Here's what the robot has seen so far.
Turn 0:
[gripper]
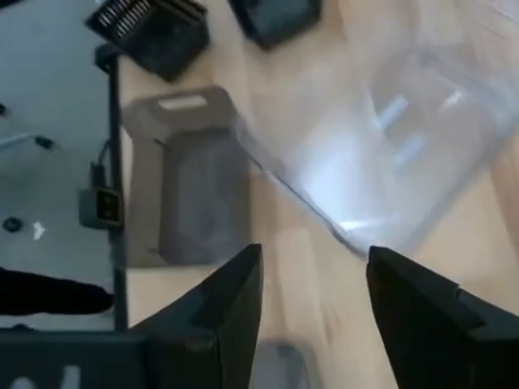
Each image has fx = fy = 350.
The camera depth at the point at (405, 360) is 8 cm.
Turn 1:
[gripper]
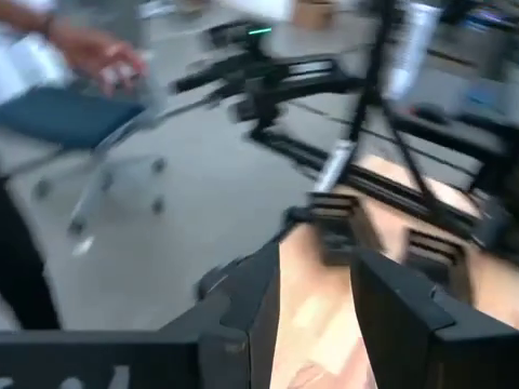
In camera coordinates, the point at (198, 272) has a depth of 169 cm.
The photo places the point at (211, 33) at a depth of 79 cm.
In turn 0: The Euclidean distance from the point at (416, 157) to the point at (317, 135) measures 12 cm.
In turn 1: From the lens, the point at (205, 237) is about 186 cm away.
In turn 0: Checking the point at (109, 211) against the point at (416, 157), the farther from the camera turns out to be the point at (109, 211).
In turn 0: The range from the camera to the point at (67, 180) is 167 cm.
